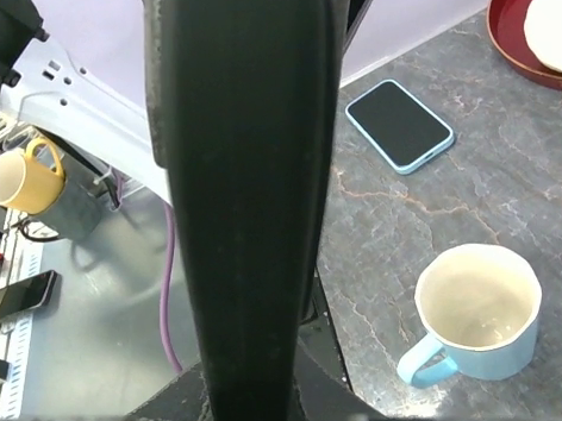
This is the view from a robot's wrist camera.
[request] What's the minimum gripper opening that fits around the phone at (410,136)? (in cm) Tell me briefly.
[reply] The phone at (410,136) is roughly 7.6 cm across.
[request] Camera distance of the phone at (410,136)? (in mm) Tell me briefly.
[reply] Looking through the camera, the phone at (410,136) is about 552 mm away.
